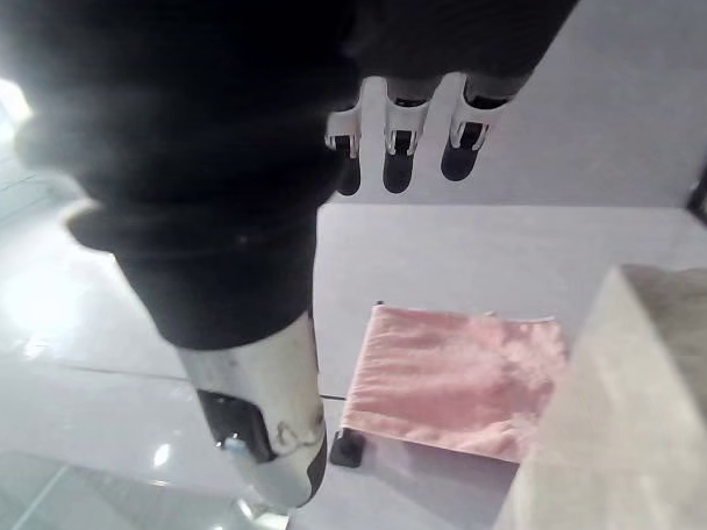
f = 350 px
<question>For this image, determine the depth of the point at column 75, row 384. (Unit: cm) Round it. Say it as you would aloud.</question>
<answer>Eighty-two centimetres</answer>
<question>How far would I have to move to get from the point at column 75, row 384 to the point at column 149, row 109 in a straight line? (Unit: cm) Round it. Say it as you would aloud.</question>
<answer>One hundred five centimetres</answer>
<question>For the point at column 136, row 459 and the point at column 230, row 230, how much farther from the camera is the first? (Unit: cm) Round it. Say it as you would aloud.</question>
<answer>Sixty centimetres</answer>
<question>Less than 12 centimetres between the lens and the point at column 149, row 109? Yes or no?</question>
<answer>Yes</answer>
